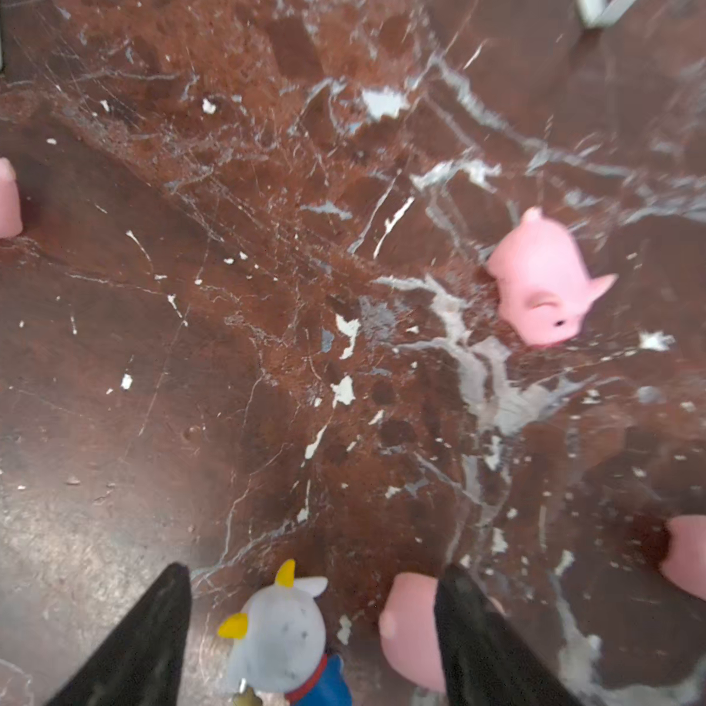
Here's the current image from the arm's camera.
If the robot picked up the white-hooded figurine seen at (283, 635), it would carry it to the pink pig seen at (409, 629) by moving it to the right in the frame.
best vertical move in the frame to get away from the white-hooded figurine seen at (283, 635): up
